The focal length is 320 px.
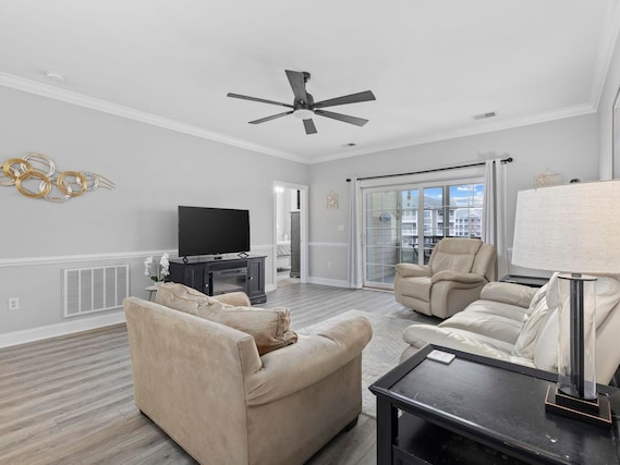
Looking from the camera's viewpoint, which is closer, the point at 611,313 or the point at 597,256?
the point at 597,256

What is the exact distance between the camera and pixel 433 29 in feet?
8.49

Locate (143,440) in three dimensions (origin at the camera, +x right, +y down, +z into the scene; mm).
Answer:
(-960, 1199, 1874)

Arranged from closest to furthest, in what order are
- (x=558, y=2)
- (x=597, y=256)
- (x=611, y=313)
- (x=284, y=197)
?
(x=597, y=256), (x=611, y=313), (x=558, y=2), (x=284, y=197)

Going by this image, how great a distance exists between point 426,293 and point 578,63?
9.26 ft

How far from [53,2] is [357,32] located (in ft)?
7.22

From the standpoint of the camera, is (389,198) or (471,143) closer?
(471,143)

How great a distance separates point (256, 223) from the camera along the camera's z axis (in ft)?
19.8

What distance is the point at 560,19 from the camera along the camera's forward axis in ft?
8.07

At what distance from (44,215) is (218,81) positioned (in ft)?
8.02

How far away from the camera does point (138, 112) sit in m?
4.31

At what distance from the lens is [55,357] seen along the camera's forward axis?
3069mm

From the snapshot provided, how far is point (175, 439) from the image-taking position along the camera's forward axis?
1.77 m

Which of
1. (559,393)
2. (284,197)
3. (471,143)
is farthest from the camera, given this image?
(284,197)

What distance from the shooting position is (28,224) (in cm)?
352

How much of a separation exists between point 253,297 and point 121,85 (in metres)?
3.30

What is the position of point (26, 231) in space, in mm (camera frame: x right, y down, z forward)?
(-3047, -12, 3502)

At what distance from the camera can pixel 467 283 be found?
399cm

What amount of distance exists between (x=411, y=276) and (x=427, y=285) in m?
0.48

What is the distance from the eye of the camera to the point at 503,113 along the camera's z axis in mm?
4463

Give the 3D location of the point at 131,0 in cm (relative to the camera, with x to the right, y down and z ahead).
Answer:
(-123, -160, 224)

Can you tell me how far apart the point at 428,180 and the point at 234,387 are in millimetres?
5111

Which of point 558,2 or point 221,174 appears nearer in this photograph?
point 558,2
